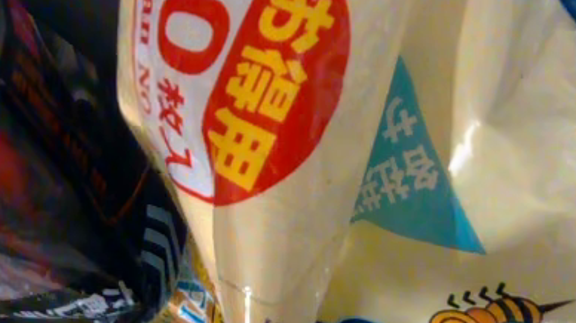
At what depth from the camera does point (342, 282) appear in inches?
3.66

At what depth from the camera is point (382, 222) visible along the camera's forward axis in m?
0.089

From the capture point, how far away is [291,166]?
0.244ft

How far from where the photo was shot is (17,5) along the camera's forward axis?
0.358ft

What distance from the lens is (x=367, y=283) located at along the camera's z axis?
0.092 metres

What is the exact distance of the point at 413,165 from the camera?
8.4cm

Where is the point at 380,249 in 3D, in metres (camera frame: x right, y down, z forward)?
(0.017, 0.016, 0.090)

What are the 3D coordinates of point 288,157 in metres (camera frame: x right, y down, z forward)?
(0.000, -0.001, 0.074)

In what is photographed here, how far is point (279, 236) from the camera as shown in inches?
2.97

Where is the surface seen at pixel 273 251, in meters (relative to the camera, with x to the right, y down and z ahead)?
(-0.002, 0.014, 0.076)

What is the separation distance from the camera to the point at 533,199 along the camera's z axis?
0.084 meters

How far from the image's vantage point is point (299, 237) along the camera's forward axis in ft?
0.250
